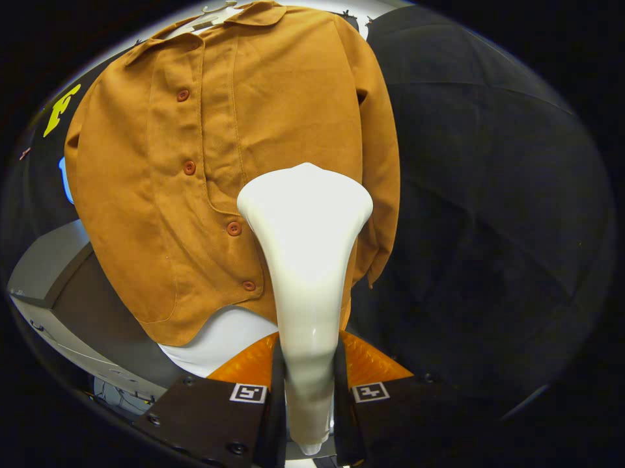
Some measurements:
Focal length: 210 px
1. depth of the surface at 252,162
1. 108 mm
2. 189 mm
2.
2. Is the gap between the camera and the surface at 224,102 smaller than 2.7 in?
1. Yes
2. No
2.
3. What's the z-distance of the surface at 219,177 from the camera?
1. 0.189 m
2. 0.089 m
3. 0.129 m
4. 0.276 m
1.
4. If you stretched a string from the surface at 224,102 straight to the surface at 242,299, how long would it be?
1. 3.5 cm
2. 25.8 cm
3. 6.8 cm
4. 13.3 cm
2.
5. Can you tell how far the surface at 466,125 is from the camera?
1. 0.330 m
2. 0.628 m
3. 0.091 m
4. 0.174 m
1.
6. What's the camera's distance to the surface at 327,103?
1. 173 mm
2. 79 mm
1.
